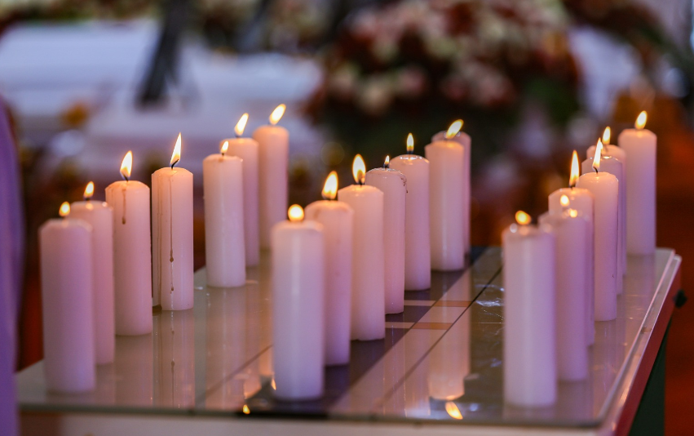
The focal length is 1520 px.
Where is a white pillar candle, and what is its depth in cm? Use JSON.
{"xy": [529, 314], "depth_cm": 166.3}
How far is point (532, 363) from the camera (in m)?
1.658
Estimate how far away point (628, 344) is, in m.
1.882
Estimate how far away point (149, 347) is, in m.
1.923
